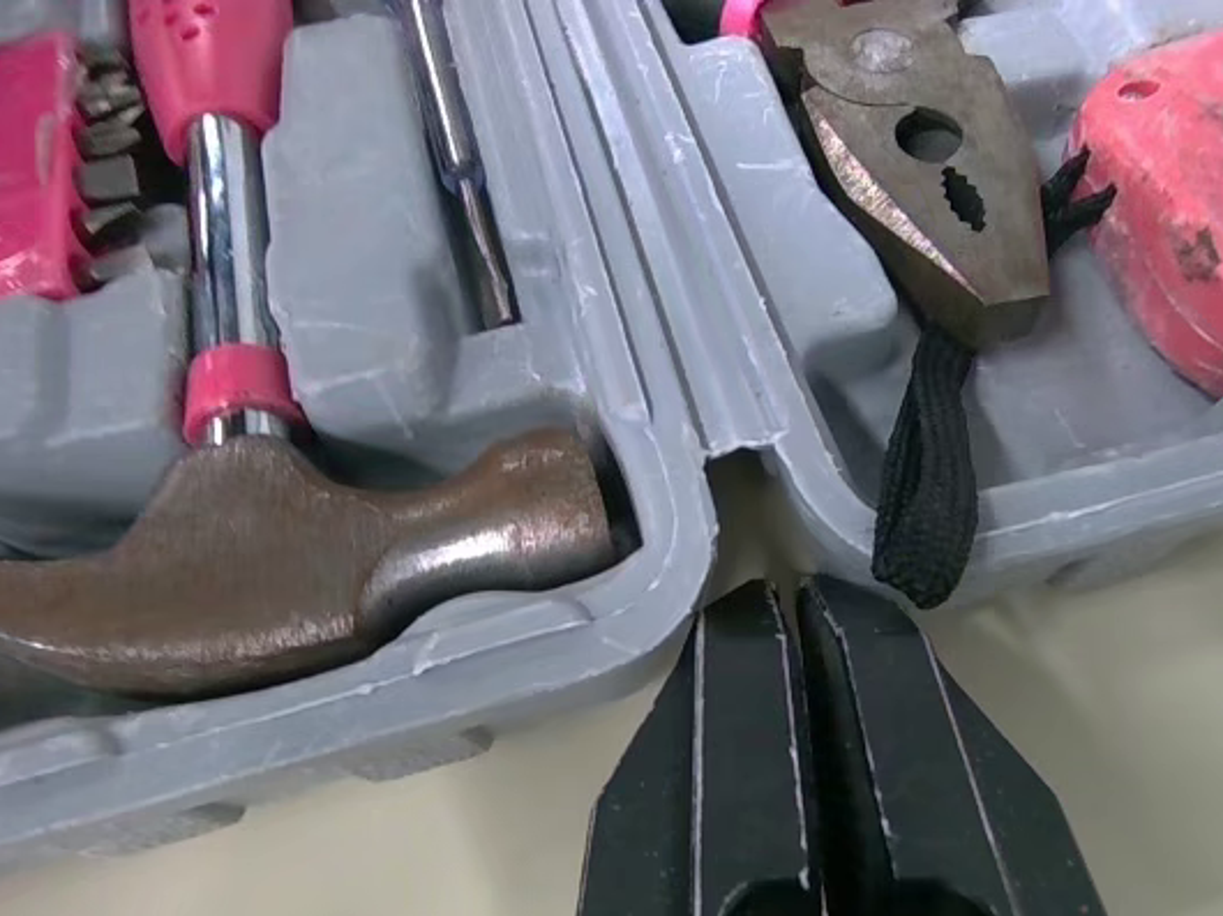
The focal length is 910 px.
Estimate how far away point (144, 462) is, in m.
0.099
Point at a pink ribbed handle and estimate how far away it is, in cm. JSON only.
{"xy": [208, 56], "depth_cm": 11.9}
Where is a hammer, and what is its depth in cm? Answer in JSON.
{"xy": [261, 571], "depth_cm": 8.9}
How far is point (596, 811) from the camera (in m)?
0.065
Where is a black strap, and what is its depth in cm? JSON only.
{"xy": [926, 490], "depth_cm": 8.8}
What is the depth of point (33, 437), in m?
0.097
